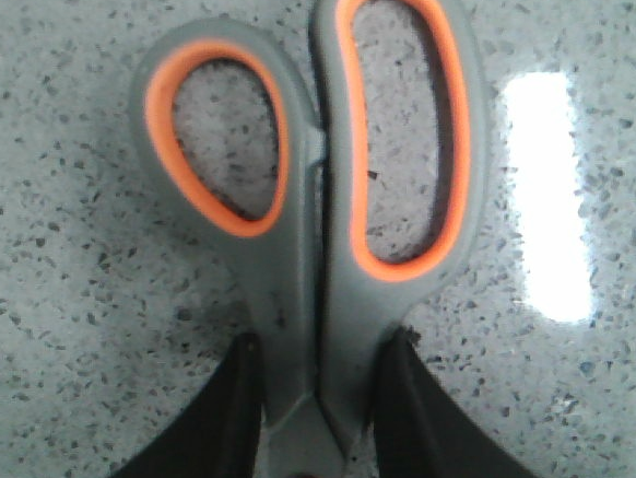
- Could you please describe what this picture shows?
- A pair of scissors with grey and orange handles lies on a shiny, speckled grey surface, with dark gripper fingers at the bottom edge of the view.
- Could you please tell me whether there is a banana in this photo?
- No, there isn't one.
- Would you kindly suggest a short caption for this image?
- Grey and orange scissors on a speckled surface
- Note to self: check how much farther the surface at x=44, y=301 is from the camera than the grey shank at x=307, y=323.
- 0.021 m
